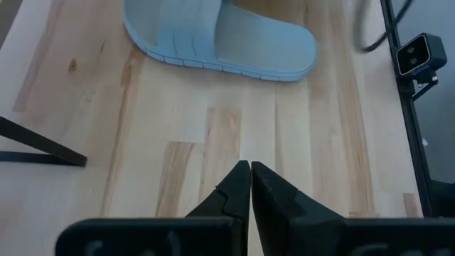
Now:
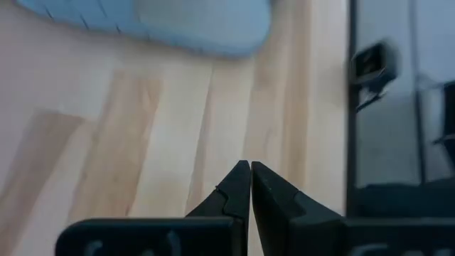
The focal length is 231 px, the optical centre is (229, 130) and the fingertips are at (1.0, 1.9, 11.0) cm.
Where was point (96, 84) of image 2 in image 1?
[198, 117]
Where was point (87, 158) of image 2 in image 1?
[202, 170]
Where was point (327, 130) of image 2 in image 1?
[384, 123]
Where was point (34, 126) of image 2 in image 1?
[167, 152]
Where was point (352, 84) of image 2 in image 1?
[399, 78]
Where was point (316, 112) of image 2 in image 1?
[370, 108]
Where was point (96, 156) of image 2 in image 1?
[207, 168]
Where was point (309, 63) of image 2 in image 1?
[354, 69]
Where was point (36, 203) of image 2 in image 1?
[178, 203]
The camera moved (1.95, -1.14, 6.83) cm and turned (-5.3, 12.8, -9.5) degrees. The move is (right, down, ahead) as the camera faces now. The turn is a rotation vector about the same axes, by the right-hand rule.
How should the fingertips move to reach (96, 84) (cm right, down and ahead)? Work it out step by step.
Same point in image 1: (198, 117)
Lens distortion: small
With the camera's turn undone = (198, 117) rotated by (5.3, -12.8, 9.5) degrees = (147, 84)
Parallax in x = 147 - 96 = 51 px
Pixels from centre = 147 - 229 = -82 px
Depth = (focal length * move right - pixels from centre * move ahead) / parallax = (231 * 1.95 - (-82) * 6.83) / 51 = (450.45 - (-560.06)) / 51 = 1010.51 / 51 = 19.8 cm
Right of the camera = (x - centre x) * depth / focal length = (96 - 229) * 19.8 / 231 = -11.4 cm
Down from the camera = (y - centre y) * depth / focal length = (84 - 130) * 19.8 / 231 = -3.9 cm
From the fingertips = (right, down, depth) - fingertips = (-11.4, -3.9, 19.8) - (1.0, 1.9, 11.0) = (-12.4, -5.8, 8.8) cm
Is that point where the fingertips would close? no
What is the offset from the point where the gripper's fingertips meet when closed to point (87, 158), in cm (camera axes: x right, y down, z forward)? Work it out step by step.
Same point in image 1: (202, 170)
Lens distortion: small
With the camera's turn undone = (202, 170) rotated by (5.3, -12.8, 9.5) degrees = (143, 140)
Parallax in x = 143 - 87 = 56 px
Pixels from centre = 143 - 229 = -86 px
Depth = (focal length * move right - pixels from centre * move ahead) / parallax = (231 * 1.95 - (-86) * 6.83) / 56 = (450.45 - (-587.38)) / 56 = 1037.83 / 56 = 18.5 cm
Right of the camera = (x - centre x) * depth / focal length = (87 - 229) * 18.5 / 231 = -11.4 cm
Down from the camera = (y - centre y) * depth / focal length = (158 - 130) * 18.5 / 231 = 2.2 cm
From the fingertips = (right, down, depth) - fingertips = (-11.4, 2.2, 18.5) - (1.0, 1.9, 11.0) = (-12.4, 0.3, 7.5) cm
Is that point where the fingertips would close? no
